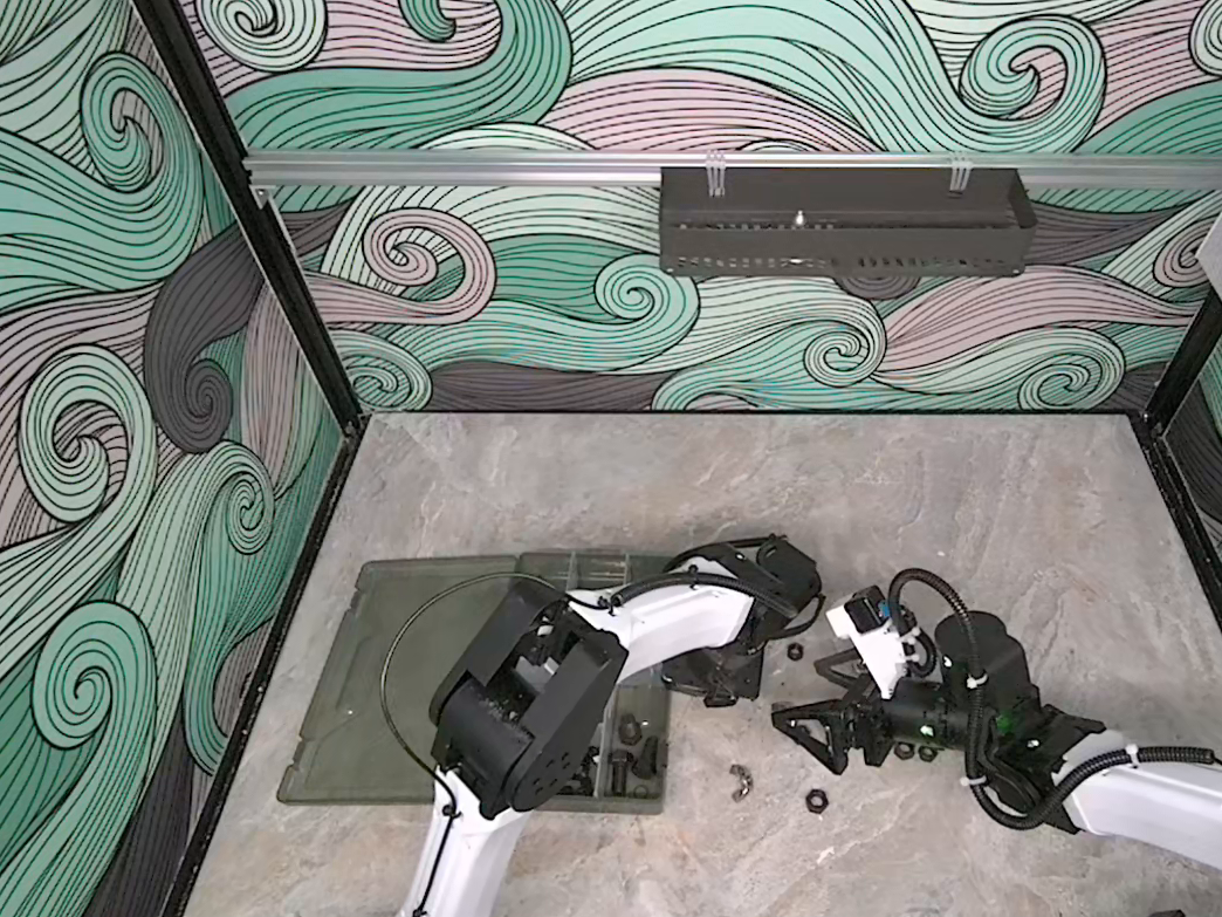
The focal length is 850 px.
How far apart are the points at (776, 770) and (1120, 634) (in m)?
0.447
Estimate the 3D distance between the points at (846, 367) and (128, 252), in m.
0.859
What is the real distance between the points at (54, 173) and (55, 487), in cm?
26.7
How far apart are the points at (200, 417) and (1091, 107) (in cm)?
103.3
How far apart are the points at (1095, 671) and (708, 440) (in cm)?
57.3
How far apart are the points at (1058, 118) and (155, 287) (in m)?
0.967
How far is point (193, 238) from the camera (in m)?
0.917
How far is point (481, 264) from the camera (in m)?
1.091
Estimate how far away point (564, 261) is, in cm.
110.1
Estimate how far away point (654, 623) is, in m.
0.602
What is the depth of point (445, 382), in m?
1.239
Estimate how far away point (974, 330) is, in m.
1.175
